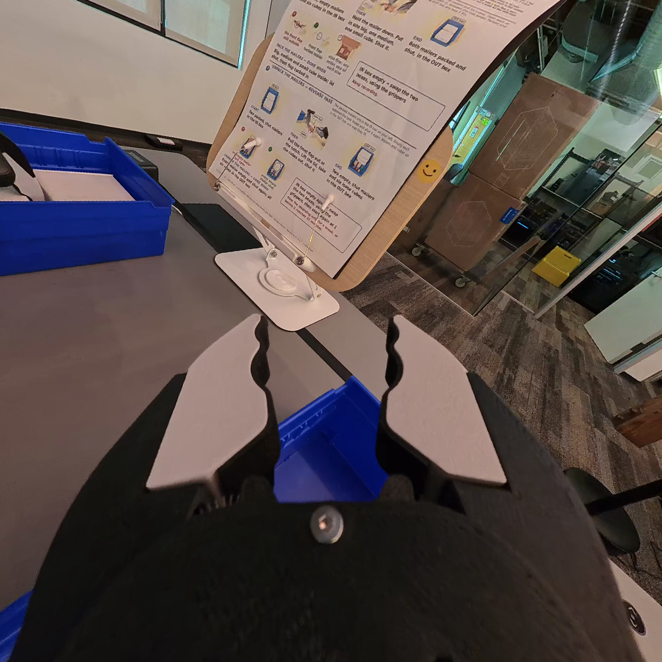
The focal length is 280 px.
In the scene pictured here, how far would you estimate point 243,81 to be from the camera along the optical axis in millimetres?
415

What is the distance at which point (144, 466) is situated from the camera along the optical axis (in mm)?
64

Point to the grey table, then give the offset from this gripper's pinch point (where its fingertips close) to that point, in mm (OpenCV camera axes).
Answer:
(107, 322), offset (-285, -4, 211)

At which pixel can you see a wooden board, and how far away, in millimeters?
(439,150), 307 millimeters

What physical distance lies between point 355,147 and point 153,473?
15.34 inches

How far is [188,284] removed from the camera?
45.6 centimetres

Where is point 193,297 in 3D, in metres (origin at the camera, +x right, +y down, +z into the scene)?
(-0.219, -0.054, 0.442)

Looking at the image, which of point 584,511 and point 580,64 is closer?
point 584,511

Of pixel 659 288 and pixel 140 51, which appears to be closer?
pixel 140 51

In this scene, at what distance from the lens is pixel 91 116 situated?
2.225 m

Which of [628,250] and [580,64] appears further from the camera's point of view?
[580,64]

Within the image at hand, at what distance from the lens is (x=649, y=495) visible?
1240 mm

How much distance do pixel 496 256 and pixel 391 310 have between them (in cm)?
337.0

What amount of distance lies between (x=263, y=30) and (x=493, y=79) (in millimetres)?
3903

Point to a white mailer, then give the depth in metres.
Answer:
(86, 186), 0.438 metres

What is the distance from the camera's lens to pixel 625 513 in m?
1.418

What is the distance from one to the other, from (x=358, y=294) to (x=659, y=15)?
4.758 meters

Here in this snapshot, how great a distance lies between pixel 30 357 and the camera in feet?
0.964

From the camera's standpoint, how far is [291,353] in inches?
17.42

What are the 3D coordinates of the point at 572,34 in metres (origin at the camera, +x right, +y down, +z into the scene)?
(3.677, -4.512, 4.229)
